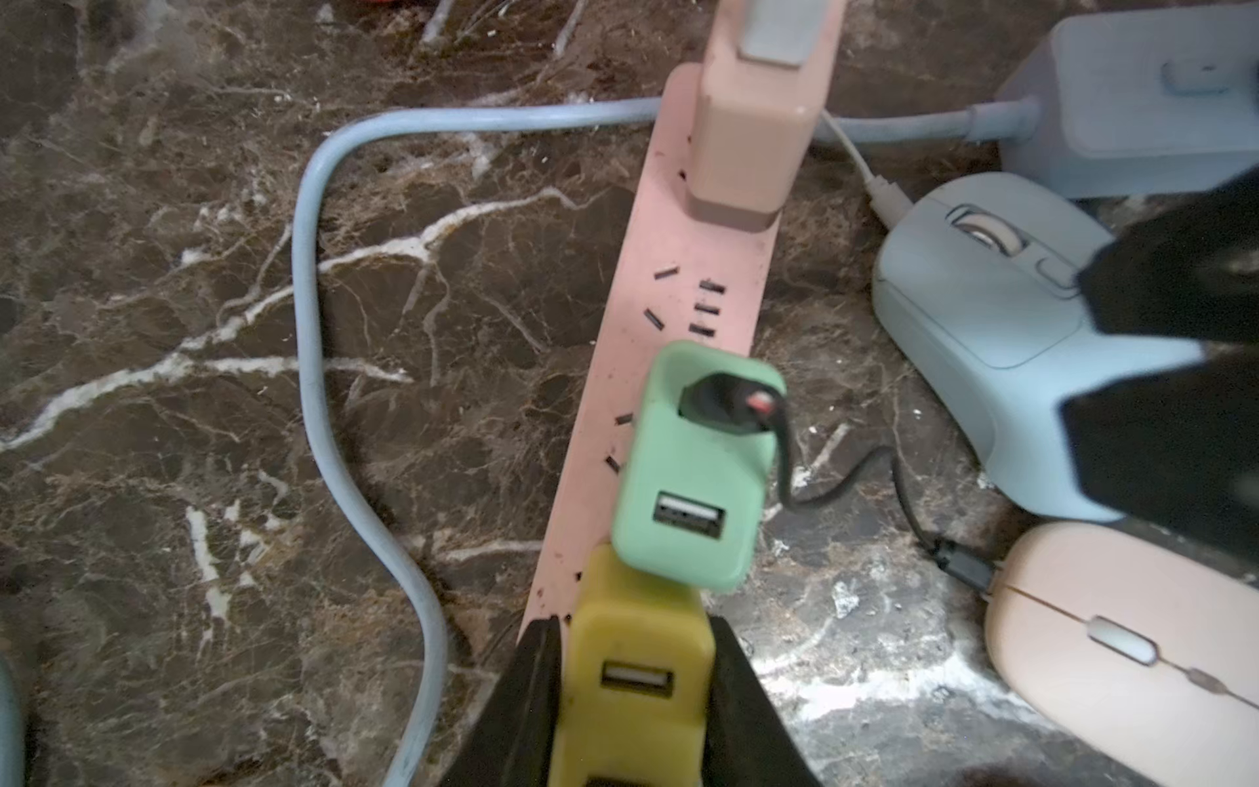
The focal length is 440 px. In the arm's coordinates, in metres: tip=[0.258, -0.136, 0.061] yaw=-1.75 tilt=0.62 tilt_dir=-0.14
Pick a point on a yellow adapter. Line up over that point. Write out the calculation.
Yellow adapter: pixel (631, 723)
Going straight down, the gripper lands at: (624, 643)
Gap right in the picture ≈ 0.002 m
Gap up in the picture ≈ -0.004 m
Picture right, in the arm's axes = (cos(yaw), sin(yaw)) = (cos(-1.75), sin(-1.75)) = (-0.178, -0.984)
Picture up, in the arm's axes = (-sin(yaw), cos(yaw)) = (0.984, -0.178)
Move = gap right × picture right + gap up × picture up = 0.002 × (-0.178, -0.984) + (-0.004) × (0.984, -0.178) = (-0.004, -0.001) m
Goal = tip + move = (0.258, -0.136) + (-0.004, -0.001) = (0.254, -0.137) m
Length of the move = √((-0.004)² + (-0.001)²) = 0.004 m
Lined up to begin with (within 0.02 m)? 0.004 < 0.02, so yes
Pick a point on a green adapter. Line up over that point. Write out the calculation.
Green adapter: pixel (697, 471)
Going straight down, the gripper lands at: (624, 643)
Gap right in the picture ≈ 0.014 m
Gap up in the picture ≈ 0.035 m
Picture right, in the arm's axes = (cos(yaw), sin(yaw)) = (cos(-1.75), sin(-1.75)) = (-0.178, -0.984)
Picture up, in the arm's axes = (-sin(yaw), cos(yaw)) = (0.984, -0.178)
Move = gap right × picture right + gap up × picture up = 0.014 × (-0.178, -0.984) + 0.035 × (0.984, -0.178) = (0.032, -0.020) m
Goal = tip + move = (0.258, -0.136) + (0.032, -0.020) = (0.290, -0.156) m
Length of the move = √(0.032² + (-0.020)²) = 0.038 m
Lined up to begin with (within 0.02 m)? 0.038 ≥ 0.02, so no
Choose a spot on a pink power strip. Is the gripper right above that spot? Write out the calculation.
Pink power strip: pixel (688, 282)
Going straight down, the gripper lands at: (624, 643)
Gap right in the picture ≈ 0.019 m
Gap up in the picture ≈ 0.086 m
Picture right, in the arm's axes = (cos(yaw), sin(yaw)) = (cos(-1.75), sin(-1.75)) = (-0.178, -0.984)
Picture up, in the arm's axes = (-sin(yaw), cos(yaw)) = (0.984, -0.178)
Move = gap right × picture right + gap up × picture up = 0.019 × (-0.178, -0.984) + 0.086 × (0.984, -0.178) = (0.081, -0.034) m
Goal = tip + move = (0.258, -0.136) + (0.081, -0.034) = (0.339, -0.170) m
Length of the move = √(0.081² + (-0.034)²) = 0.088 m
Lined up (within 0.02 m)? 0.088 ≥ 0.02, so no
